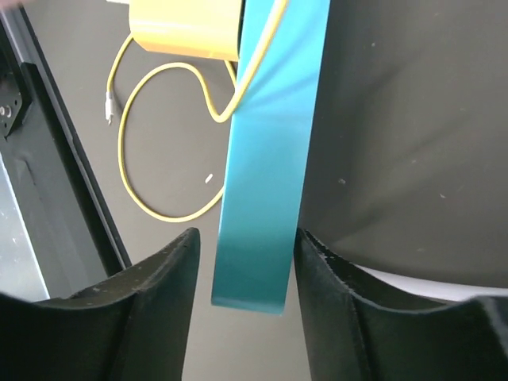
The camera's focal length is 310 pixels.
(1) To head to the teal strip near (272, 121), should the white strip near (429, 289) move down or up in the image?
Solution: up
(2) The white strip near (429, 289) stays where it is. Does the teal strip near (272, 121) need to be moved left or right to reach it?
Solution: right
